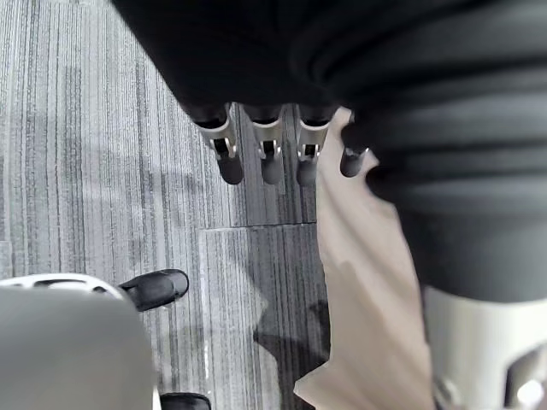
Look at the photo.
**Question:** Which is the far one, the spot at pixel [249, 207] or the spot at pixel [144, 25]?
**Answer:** spot at pixel [249, 207]

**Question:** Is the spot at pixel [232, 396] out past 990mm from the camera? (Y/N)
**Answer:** N

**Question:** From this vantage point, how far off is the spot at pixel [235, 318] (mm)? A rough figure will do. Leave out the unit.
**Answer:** 594

